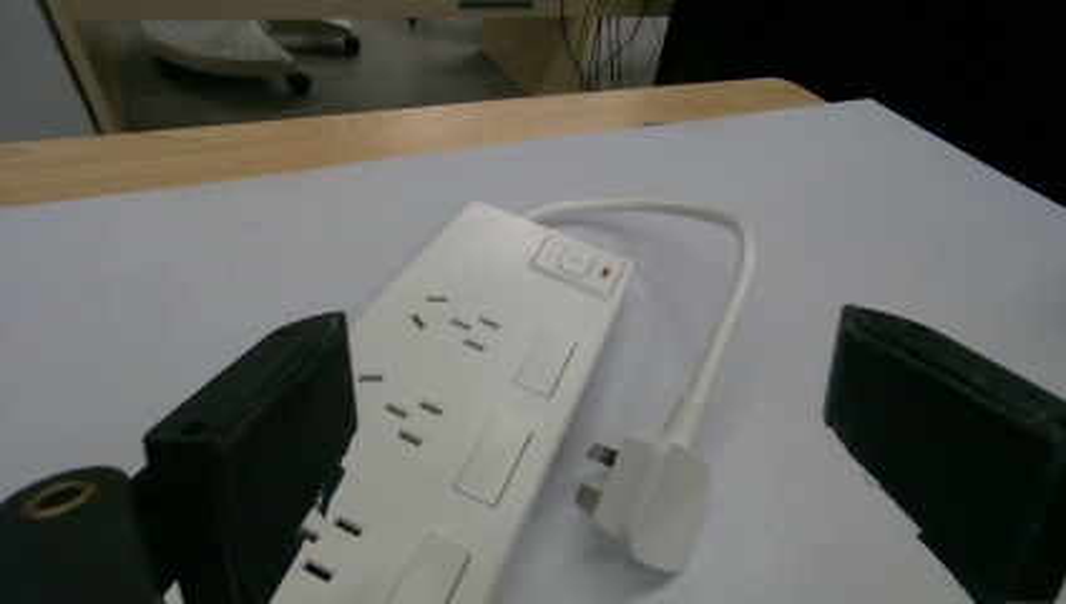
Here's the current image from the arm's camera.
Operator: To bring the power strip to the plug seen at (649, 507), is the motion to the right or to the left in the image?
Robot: right
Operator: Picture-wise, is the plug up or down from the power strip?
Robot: down
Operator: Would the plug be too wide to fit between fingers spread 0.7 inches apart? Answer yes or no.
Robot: yes
